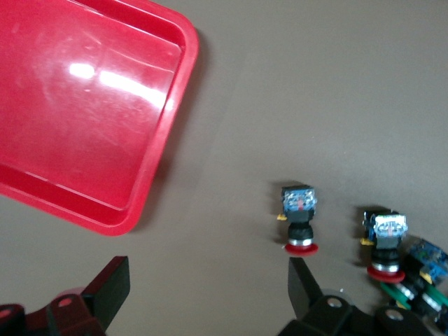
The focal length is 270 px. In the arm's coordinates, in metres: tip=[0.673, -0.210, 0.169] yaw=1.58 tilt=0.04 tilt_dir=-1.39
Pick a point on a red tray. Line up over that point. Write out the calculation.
Red tray: pixel (95, 71)
Spot straight below the gripper: (223, 207)
Error right in the picture ≈ -0.149 m
Error up in the picture ≈ 0.167 m
Picture right, in the arm's axes = (cos(yaw), sin(yaw)) = (cos(1.58), sin(1.58)) = (-0.009, 1.000)
Picture up, in the arm's axes = (-sin(yaw), cos(yaw)) = (-1.000, -0.009)
Move = error right * picture right + error up * picture up = -0.149 * (-0.009, 1.000) + 0.167 * (-1.000, -0.009) = (-0.166, -0.151) m
Goal = tip + move = (0.673, -0.210) + (-0.166, -0.151) = (0.507, -0.361) m
Distance to move = sqrt((-0.166)^2 + (-0.151)^2) = 0.224 m
Already lined up (within 0.02 m)? 0.224 >= 0.02, so no
